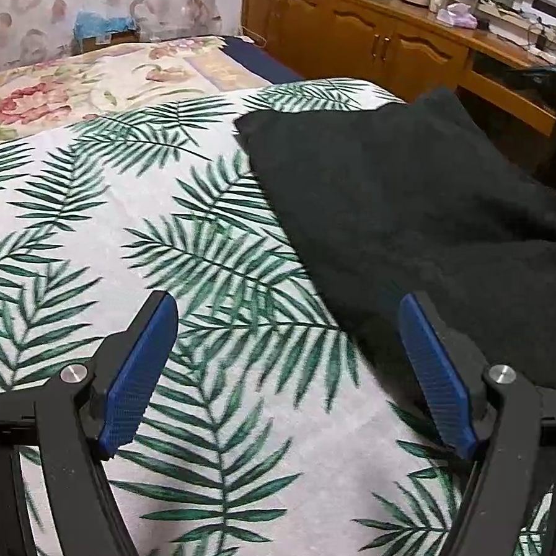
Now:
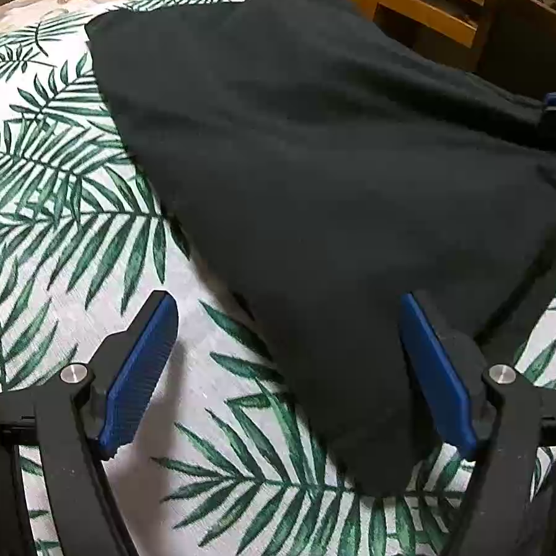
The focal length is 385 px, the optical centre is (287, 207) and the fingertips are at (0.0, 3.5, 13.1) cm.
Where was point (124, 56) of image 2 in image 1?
[282, 163]
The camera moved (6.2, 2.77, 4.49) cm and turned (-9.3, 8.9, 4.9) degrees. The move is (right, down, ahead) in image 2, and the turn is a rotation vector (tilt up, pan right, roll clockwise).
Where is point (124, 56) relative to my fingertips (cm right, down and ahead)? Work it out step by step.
Same point in image 1: (282, 163)
Lens distortion: too large to triangulate
Depth by eye ≈ 24.2 cm
Right of the camera ≈ -11.7 cm
Down from the camera ≈ -10.7 cm
Offset = (right, down, depth) − fingertips = (-11.7, -10.7, 24.2) − (0.0, 3.5, 13.1) = (-11.7, -14.2, 11.1) cm
Between the fingers? no
